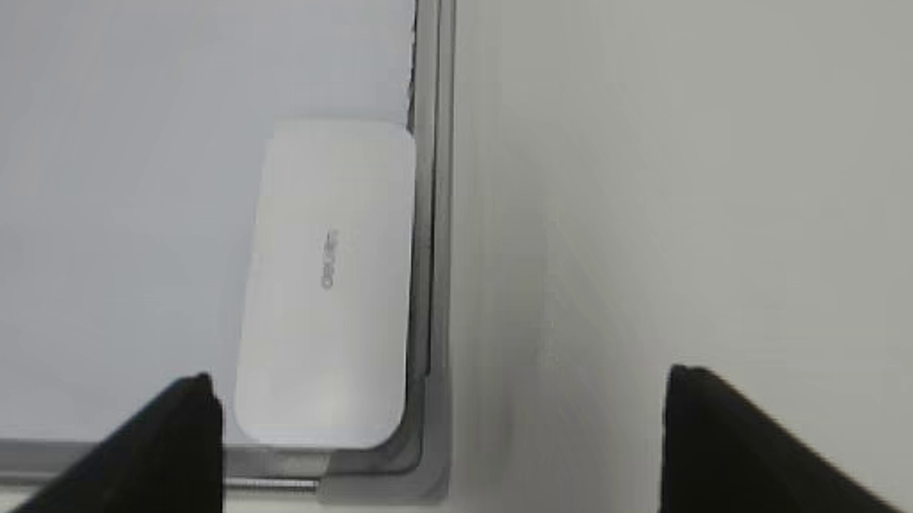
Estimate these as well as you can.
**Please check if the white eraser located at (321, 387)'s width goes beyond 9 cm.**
No

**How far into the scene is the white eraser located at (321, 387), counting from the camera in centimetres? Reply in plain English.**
Seen from the camera, the white eraser located at (321, 387) lies at a depth of 31.4 cm.

